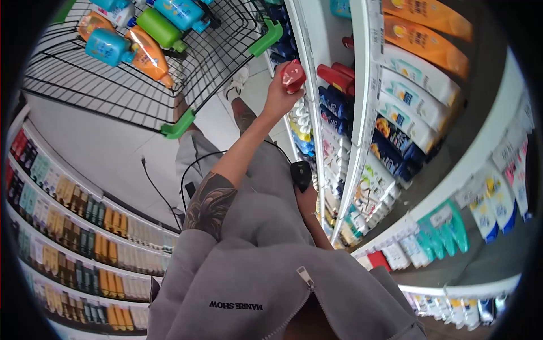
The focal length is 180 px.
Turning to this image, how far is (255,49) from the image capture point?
285 millimetres

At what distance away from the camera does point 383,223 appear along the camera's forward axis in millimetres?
1039

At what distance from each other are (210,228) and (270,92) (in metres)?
0.304

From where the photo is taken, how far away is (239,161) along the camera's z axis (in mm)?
327

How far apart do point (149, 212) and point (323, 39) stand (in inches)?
84.43

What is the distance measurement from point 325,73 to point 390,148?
0.398m

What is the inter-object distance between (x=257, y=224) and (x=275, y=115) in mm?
233

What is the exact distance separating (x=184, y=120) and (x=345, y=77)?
60.5 centimetres

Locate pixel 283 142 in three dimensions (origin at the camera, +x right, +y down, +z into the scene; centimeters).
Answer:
(9.6, -26.9, 155.3)

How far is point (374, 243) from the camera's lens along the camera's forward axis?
783 millimetres

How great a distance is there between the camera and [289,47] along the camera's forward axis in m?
0.685

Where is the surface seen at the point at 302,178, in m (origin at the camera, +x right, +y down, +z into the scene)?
(0.088, 0.015, 0.518)

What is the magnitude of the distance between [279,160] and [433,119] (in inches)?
19.26

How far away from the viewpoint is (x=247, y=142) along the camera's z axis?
337 mm

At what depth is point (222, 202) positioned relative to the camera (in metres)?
0.293

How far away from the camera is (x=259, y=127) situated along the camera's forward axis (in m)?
0.349

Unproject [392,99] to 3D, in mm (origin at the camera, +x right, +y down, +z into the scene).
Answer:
(290, -176, 321)

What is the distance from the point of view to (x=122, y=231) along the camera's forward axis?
111.4 centimetres
